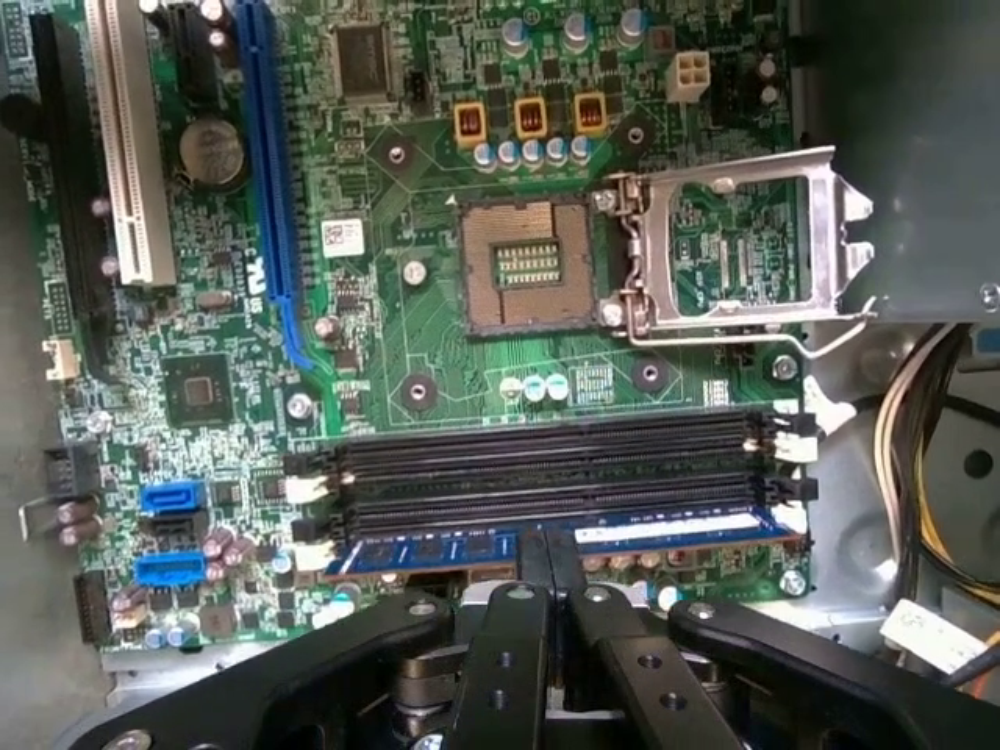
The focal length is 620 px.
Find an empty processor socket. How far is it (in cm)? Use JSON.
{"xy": [527, 264], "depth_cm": 19.6}
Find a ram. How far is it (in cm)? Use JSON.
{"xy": [488, 547], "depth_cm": 18.4}
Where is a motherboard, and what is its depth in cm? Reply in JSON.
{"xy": [407, 377], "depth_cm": 20.0}
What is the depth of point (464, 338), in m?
0.199
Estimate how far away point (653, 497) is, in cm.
19.8
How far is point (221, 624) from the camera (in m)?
0.206
